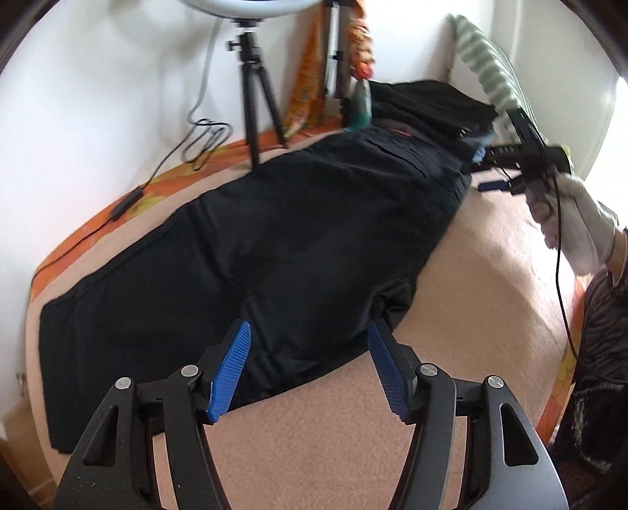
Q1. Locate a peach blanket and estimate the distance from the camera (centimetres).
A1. (451, 353), 19 centimeters

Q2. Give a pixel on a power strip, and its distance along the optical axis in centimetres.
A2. can't see any power strip

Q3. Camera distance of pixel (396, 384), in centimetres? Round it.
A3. 7 centimeters

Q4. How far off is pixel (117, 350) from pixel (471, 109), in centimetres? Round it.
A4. 70 centimeters

